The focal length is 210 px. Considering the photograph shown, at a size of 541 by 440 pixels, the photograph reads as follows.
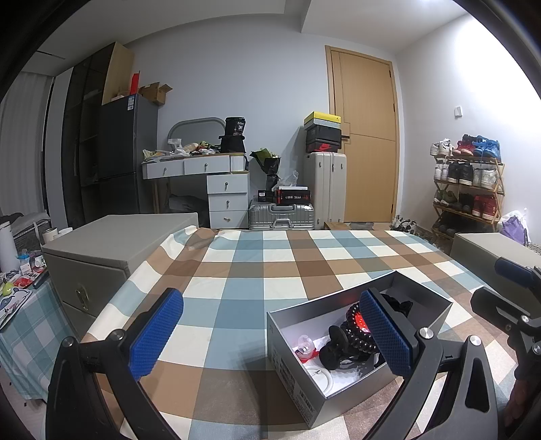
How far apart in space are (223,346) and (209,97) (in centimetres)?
227.8

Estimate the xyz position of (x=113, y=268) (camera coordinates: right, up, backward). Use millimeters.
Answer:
(-287, -67, -294)

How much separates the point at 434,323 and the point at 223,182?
5.465ft

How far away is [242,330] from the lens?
0.230m

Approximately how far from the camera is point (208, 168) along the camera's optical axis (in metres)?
1.577

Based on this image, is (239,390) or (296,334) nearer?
(239,390)

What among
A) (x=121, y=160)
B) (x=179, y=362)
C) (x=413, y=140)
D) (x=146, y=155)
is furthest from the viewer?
(x=413, y=140)

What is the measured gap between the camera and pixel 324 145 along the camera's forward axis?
1659 mm

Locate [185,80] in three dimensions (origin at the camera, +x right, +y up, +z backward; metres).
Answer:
(-0.934, 1.652, -1.693)

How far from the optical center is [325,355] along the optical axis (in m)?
0.175

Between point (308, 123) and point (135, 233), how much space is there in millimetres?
1770

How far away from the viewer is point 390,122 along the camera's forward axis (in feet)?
6.328

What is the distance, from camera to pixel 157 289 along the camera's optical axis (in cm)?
29.9

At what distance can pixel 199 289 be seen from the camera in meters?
0.312

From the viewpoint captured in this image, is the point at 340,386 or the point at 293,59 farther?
the point at 293,59

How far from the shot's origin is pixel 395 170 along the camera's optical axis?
6.919 ft

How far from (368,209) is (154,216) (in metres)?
2.243

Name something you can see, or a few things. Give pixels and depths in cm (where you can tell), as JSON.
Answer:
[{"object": "black bead bracelet", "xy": [355, 338]}, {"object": "shoe rack", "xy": [469, 189]}, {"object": "black clip", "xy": [333, 348], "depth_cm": 17.0}, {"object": "checked table", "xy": [257, 270], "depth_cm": 37.7}, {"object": "silver open box", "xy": [341, 399], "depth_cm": 9.8}, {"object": "grey storage box", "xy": [111, 243], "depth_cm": 36.3}]
